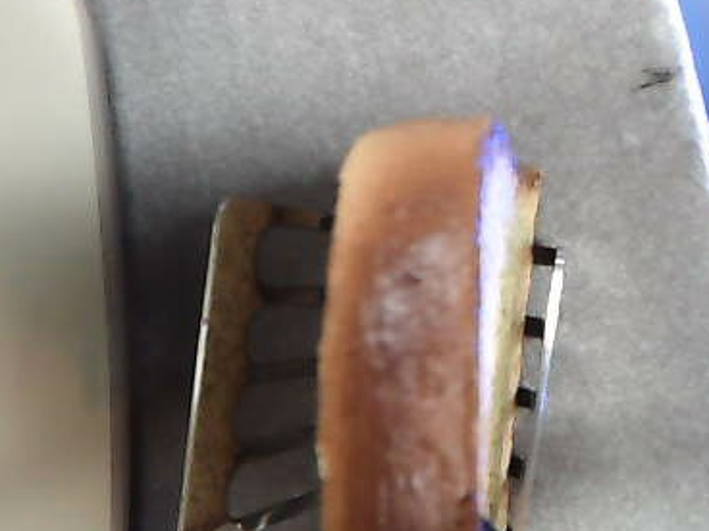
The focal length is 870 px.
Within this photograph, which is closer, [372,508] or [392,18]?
[372,508]

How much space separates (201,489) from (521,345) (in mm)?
85

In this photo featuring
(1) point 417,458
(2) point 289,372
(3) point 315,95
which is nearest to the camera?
(1) point 417,458

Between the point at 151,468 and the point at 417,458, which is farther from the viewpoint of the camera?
the point at 151,468

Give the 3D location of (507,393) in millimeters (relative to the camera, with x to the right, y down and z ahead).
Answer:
(36, 30, 204)

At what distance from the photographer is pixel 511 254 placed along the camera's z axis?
0.18 meters

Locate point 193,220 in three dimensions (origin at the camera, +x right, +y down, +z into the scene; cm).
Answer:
(-4.7, -1.3, 26.4)

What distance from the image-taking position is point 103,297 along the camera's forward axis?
0.25 m

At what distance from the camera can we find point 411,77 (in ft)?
0.79

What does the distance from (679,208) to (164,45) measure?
154 millimetres

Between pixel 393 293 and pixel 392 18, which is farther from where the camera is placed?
pixel 392 18

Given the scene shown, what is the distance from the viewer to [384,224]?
0.09 meters

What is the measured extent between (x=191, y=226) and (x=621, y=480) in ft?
0.47

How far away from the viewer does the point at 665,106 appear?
217 millimetres

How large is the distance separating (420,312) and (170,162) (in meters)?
0.19

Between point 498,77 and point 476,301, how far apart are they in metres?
0.15

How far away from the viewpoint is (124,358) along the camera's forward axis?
255mm

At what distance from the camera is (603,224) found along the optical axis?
0.22 metres

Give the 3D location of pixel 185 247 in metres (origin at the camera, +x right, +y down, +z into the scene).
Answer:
(-0.050, -0.005, 0.265)

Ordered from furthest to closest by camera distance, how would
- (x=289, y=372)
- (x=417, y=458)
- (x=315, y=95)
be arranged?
1. (x=315, y=95)
2. (x=289, y=372)
3. (x=417, y=458)

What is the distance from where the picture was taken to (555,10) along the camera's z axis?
22.7 cm

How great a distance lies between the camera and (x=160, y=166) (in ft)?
0.88
